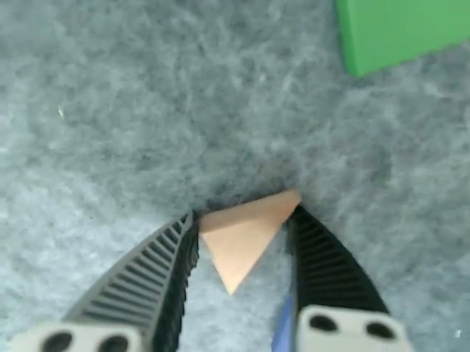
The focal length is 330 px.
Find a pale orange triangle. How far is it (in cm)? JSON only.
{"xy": [242, 237], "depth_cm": 10.9}
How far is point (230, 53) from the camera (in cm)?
9.1
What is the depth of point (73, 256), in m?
0.119
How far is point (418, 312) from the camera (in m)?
0.147
